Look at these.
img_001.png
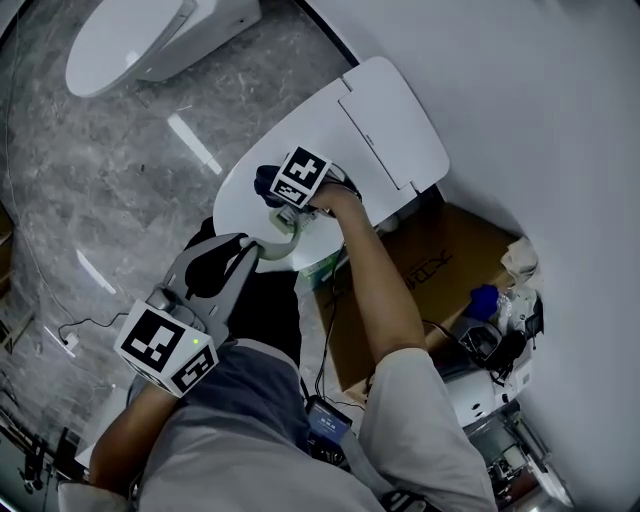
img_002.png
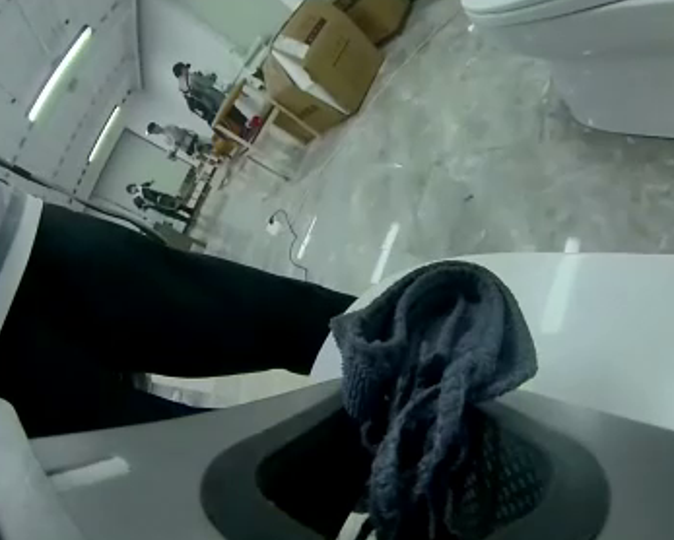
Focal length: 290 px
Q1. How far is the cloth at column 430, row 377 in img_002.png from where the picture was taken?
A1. Around 8.8 cm.

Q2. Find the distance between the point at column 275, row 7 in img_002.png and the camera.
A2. Around 249.6 cm.

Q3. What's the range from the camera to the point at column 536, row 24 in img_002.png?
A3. Around 32.8 cm.

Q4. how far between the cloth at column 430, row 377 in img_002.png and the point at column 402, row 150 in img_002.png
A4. Around 126.3 cm.

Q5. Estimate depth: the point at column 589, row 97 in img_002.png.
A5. Around 45.5 cm.

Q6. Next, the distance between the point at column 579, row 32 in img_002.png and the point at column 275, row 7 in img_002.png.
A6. Around 345.2 cm.

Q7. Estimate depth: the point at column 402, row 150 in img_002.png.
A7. Around 119.2 cm.

